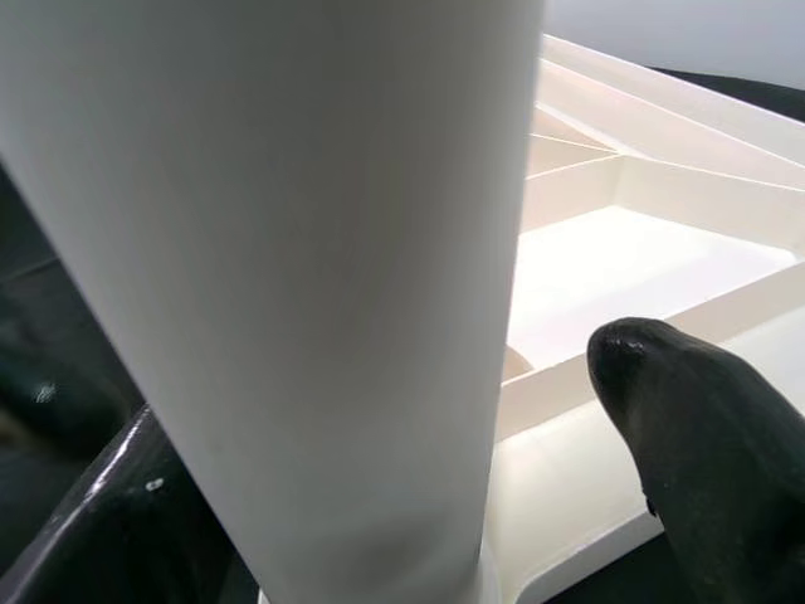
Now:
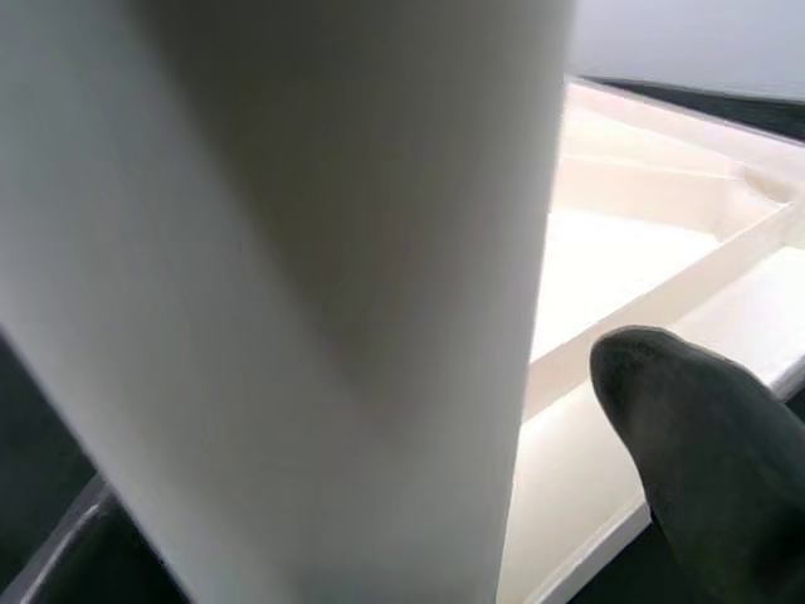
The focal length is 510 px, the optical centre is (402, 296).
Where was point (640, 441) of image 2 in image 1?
on the gripper
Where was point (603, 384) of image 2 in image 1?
on the gripper
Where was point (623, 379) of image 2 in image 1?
on the gripper
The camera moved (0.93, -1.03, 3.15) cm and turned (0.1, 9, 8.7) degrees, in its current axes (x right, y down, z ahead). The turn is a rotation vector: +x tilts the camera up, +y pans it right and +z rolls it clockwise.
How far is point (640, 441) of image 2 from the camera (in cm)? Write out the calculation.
Same point in image 1: it moves with the camera, so can't triangulate
Depth ≈ 7.6 cm
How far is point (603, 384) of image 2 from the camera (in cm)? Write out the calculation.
Same point in image 1: it moves with the camera, so can't triangulate
Depth ≈ 8.8 cm
